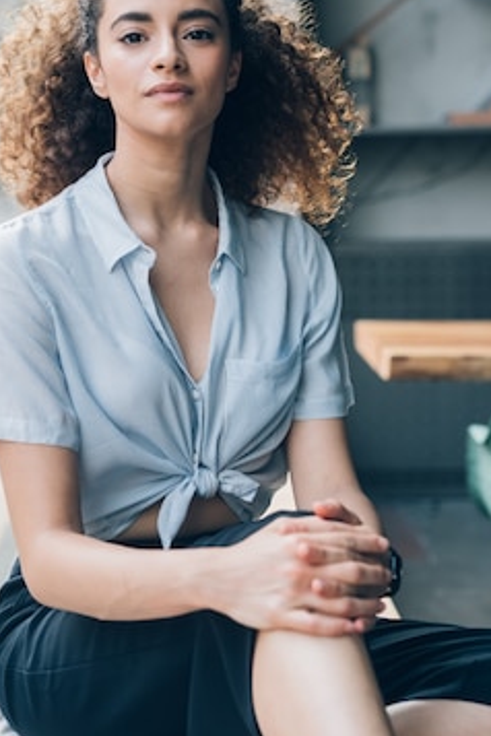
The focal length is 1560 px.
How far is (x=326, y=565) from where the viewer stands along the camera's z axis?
5.26 feet

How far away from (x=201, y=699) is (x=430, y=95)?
395 cm

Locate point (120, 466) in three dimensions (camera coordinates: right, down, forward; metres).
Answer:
(-0.15, 0.12, 1.86)

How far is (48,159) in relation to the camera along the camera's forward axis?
7.08 feet

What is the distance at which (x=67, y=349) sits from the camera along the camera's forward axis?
6.03ft

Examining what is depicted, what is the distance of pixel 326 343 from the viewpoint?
6.61ft

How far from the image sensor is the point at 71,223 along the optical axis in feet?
6.30

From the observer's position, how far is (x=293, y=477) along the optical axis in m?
2.02

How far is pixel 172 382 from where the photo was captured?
1.87 meters

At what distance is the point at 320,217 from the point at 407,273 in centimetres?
312

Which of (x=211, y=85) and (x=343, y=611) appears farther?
(x=211, y=85)

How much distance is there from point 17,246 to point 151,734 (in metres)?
0.59

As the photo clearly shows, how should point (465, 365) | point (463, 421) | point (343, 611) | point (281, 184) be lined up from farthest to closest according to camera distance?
point (463, 421) > point (465, 365) > point (281, 184) > point (343, 611)

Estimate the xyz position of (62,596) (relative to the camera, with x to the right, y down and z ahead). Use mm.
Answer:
(-200, 251, 1723)

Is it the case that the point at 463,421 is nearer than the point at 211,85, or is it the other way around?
the point at 211,85

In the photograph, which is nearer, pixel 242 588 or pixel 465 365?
pixel 242 588

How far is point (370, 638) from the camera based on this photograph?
192 cm

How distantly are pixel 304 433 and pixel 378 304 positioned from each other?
3.46 metres

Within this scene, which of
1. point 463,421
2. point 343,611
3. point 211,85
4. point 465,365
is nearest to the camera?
point 343,611

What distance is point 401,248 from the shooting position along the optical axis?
17.7 feet

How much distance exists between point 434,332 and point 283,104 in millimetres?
1600

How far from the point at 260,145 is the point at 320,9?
3244 mm

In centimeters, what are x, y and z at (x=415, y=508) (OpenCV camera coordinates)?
(57, 47, 526)
